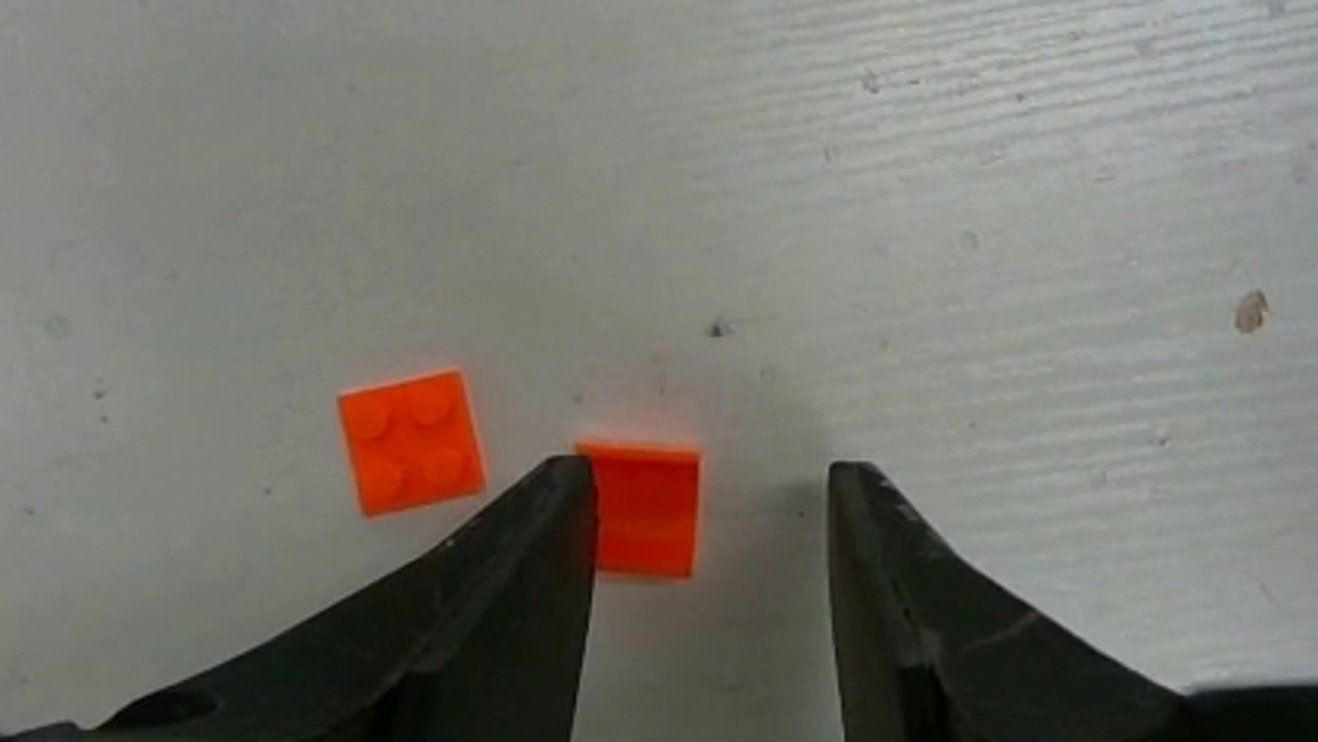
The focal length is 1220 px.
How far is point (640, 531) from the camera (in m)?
0.159
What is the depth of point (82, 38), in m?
0.158
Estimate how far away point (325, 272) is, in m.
0.159
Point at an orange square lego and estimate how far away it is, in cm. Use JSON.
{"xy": [409, 431], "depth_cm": 15.7}
